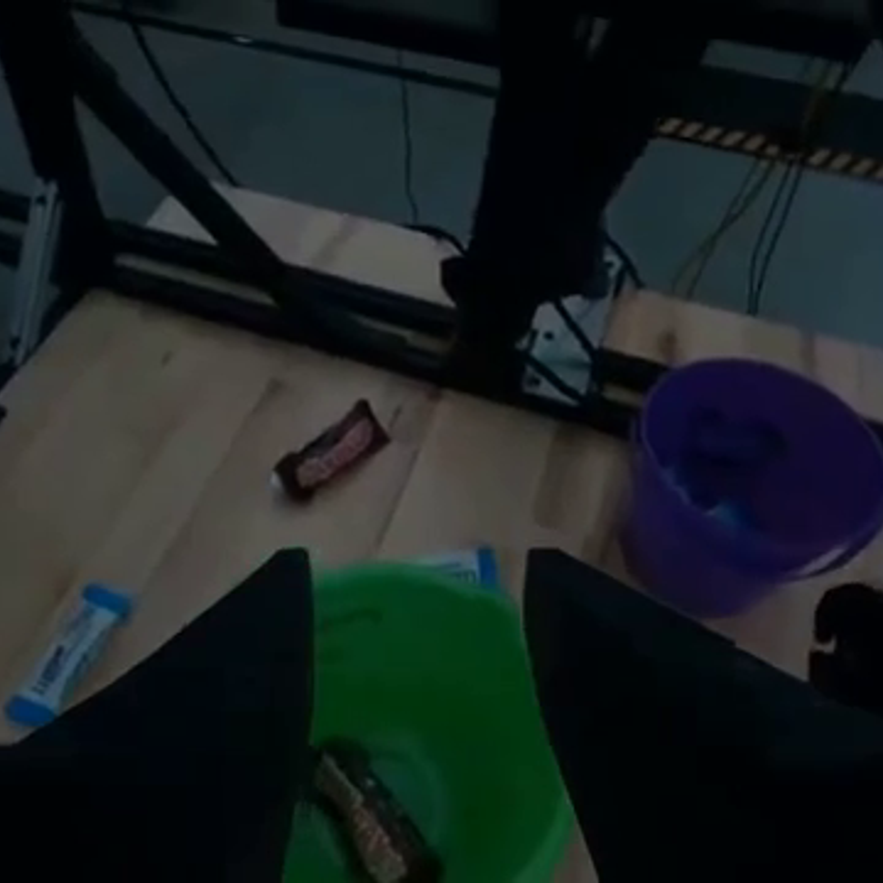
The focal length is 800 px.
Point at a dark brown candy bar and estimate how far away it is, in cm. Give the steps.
Pixel: (351, 440)
Opposite edges: (282, 488), (375, 420)
Span in pixels = √((375 - 282)² + (488 - 420)²) = 115 px
Physical span ≈ 8.8 cm
Depth = focal length × physical span / span in pixels = 800 × 8.8 / 115 = 61.2 cm
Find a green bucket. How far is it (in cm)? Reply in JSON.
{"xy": [423, 661], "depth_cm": 43.0}
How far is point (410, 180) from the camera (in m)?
2.335
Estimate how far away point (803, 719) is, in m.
0.061
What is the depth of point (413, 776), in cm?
45.1
